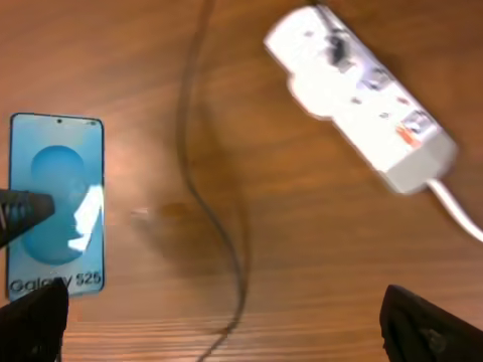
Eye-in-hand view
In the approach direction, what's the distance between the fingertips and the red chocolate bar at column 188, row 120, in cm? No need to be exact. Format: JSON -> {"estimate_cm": null}
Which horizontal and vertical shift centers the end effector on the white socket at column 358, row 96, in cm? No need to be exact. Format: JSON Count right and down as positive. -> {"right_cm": 12, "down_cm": -2}
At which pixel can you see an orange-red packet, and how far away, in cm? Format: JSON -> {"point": null, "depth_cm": null}
